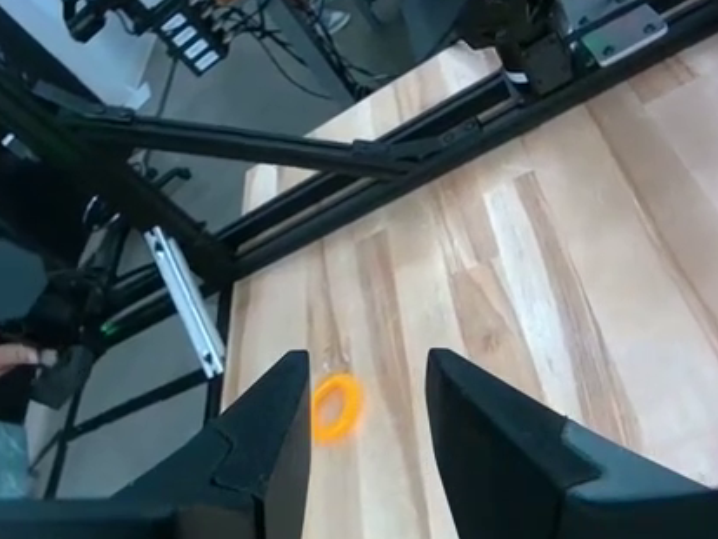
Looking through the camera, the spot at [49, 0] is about 3197 millimetres away.
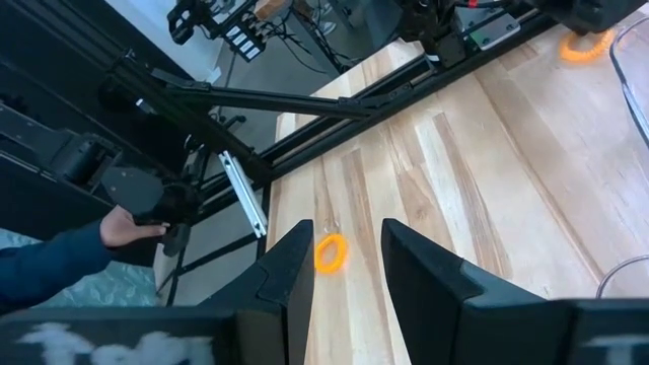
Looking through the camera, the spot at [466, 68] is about 445 millimetres away.
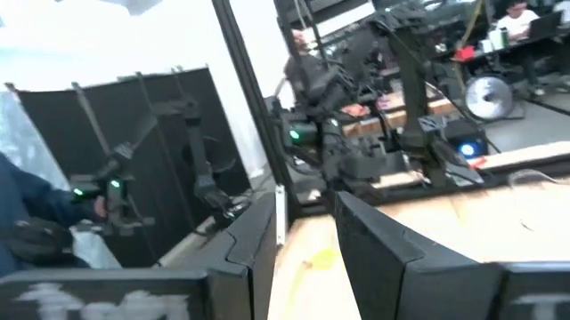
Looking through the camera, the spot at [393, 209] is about 663 millimetres away.
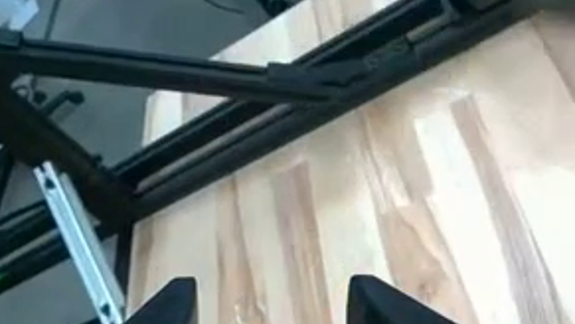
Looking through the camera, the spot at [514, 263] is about 371 millimetres away.
